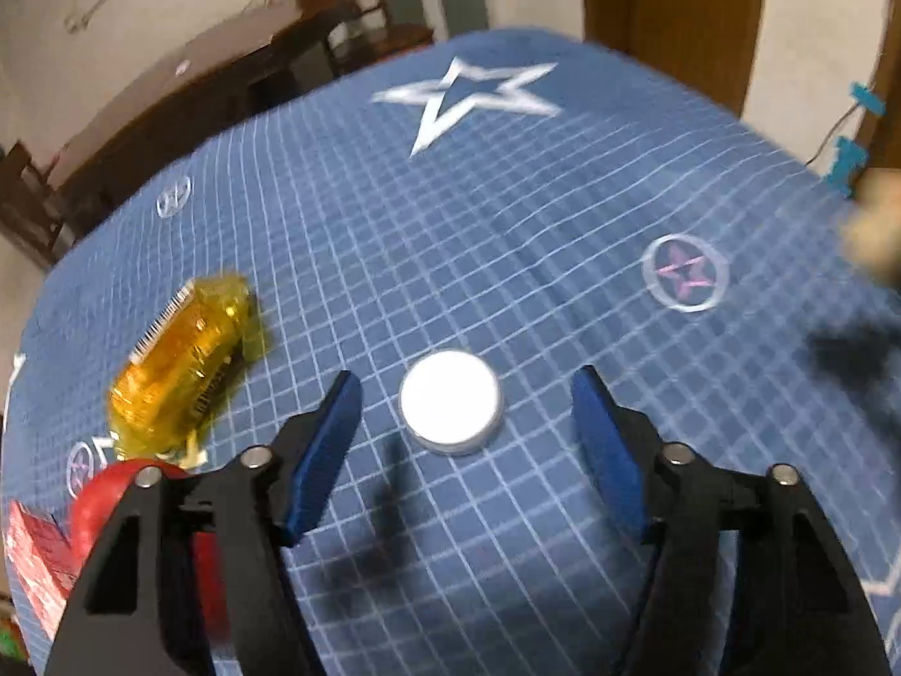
### How broad is the white round lid at pixel [452, 400], in cm?
3.8 cm

### Identify the one closer to the camera: the yellow foil wrapper at pixel [186, 358] or the blue grid tablecloth at pixel [529, 214].
the yellow foil wrapper

### So how far away from us is the white round lid at pixel [452, 400] in this picture, in cm?
13.8 cm

